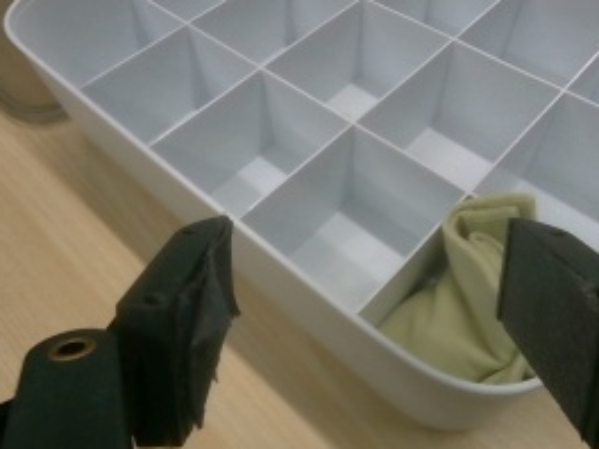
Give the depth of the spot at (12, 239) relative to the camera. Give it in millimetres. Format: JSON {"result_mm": 274}
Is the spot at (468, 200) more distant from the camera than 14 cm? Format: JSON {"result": true}
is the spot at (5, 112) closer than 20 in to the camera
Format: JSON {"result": true}
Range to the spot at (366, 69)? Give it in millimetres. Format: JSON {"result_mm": 307}
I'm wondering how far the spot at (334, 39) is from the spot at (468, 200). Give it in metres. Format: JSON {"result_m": 0.141}
